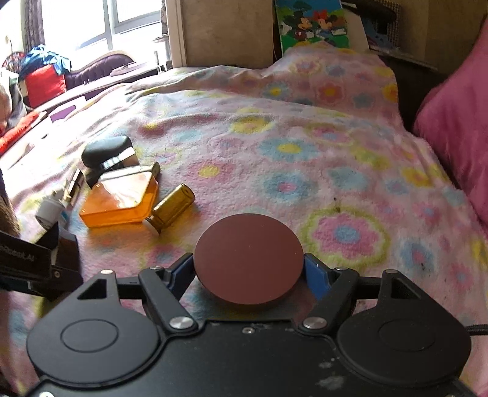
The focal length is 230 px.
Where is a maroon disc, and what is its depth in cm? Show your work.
Position in the image: (249, 258)
Edges: (193, 259), (303, 259)
Size in the image = 303 - 193 = 110 px
Actual size: about 6.3 cm
Depth = focal length * actual size / size in the image = 230 * 6.3 / 110 = 13.2 cm
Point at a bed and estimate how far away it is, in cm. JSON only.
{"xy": [305, 153], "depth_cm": 26.2}
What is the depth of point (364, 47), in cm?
60.4
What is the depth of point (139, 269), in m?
0.170
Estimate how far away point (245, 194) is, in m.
0.221
